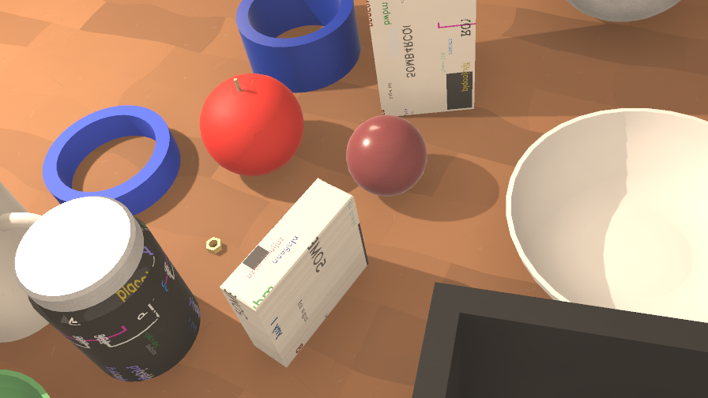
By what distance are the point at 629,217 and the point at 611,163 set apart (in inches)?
1.47

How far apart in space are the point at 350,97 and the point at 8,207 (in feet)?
0.848

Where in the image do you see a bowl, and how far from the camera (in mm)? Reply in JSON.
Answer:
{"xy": [617, 212], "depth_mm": 421}

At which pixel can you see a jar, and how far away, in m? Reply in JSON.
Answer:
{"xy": [107, 287], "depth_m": 0.324}

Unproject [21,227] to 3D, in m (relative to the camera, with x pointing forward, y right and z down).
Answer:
(0.372, -0.189, 0.016)

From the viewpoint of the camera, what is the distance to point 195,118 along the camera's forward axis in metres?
0.533

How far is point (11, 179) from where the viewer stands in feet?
1.701

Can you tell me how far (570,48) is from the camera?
0.523 metres

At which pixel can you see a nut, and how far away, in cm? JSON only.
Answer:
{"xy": [212, 242], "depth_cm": 45.2}

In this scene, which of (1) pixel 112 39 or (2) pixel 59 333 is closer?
(2) pixel 59 333

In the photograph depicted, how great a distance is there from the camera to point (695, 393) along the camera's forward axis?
0.899ft

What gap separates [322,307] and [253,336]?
45 millimetres

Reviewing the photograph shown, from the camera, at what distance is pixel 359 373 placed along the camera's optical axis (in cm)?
38.4

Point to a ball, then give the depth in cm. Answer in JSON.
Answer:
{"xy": [386, 155], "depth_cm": 41.7}

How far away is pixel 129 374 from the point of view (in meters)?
0.384

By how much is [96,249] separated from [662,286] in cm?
31.9

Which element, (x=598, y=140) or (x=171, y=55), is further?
(x=171, y=55)

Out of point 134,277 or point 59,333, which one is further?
point 59,333

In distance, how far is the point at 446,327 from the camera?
0.264 m

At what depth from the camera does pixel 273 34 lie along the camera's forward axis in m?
0.577

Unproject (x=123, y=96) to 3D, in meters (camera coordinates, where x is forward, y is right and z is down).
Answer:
(0.561, -0.198, -0.088)
